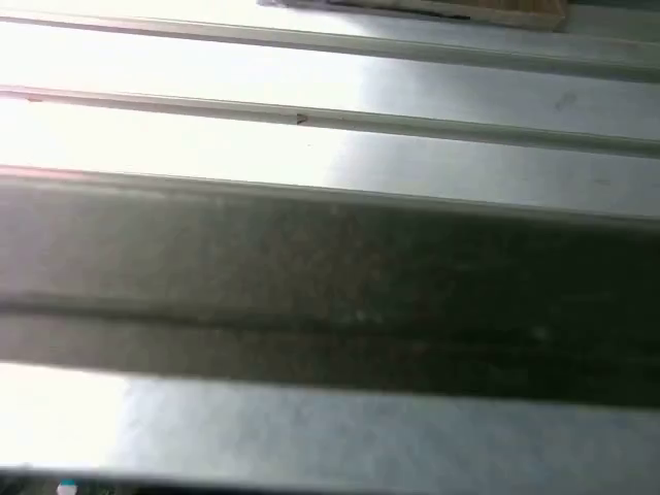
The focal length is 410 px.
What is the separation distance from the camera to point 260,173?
19.4 centimetres

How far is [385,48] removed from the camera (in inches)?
8.22

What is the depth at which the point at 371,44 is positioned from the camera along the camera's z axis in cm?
20.8

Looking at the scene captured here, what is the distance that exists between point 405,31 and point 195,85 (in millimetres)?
109

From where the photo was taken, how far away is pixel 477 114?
204mm

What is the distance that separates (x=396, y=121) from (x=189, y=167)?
0.104 meters

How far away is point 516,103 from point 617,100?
0.175 ft

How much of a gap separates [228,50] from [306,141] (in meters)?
0.062

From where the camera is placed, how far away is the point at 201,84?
20.1cm

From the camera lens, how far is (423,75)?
8.11 inches

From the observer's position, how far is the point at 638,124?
0.676 ft

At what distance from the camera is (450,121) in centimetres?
20.3

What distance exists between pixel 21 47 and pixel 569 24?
278 mm

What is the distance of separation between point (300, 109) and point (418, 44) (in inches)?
2.72

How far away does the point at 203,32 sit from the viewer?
0.205 metres

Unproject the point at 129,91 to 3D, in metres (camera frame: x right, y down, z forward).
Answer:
(-0.096, -0.078, 0.198)

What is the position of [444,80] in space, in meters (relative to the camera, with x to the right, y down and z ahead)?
(0.059, -0.087, 0.206)

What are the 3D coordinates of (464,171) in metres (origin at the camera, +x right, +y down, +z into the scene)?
(0.067, -0.039, 0.199)
